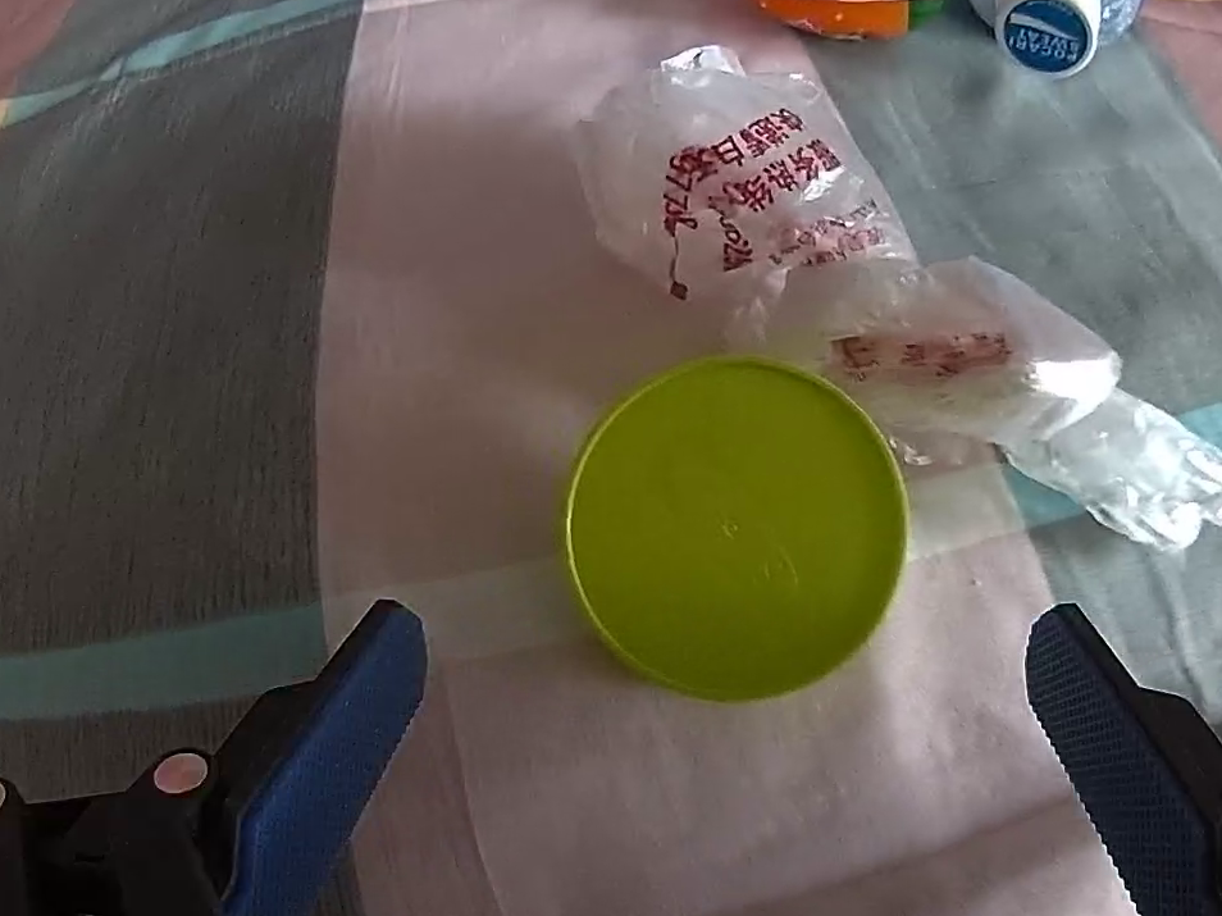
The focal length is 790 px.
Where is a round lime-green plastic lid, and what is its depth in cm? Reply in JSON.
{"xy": [739, 501], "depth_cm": 12.2}
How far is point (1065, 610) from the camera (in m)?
0.10
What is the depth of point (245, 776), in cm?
6.6
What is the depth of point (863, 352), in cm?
13.2
